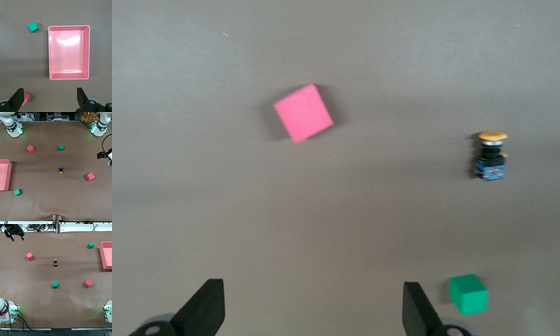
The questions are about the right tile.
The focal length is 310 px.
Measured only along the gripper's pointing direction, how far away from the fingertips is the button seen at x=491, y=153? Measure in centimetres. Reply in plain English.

The fingertips would draw even with the button seen at x=491, y=153 after a forward move of 33.6 cm.

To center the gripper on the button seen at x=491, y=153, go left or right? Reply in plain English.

Compared with the jaws, the button seen at x=491, y=153 is off to the right.

